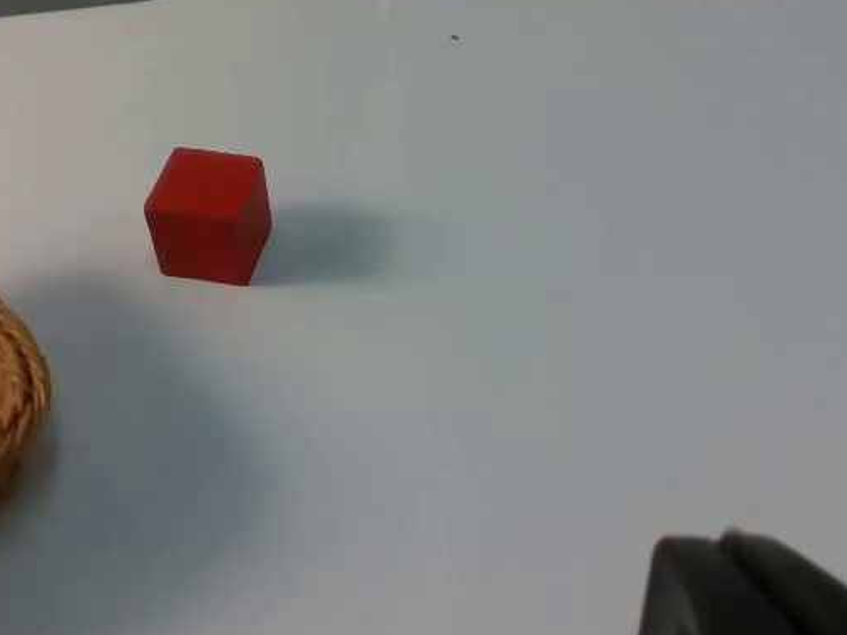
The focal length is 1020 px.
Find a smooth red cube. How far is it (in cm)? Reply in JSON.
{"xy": [206, 206], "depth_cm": 50.2}
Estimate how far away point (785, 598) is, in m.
0.10
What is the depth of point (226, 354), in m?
0.51
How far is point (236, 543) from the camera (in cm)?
43.7
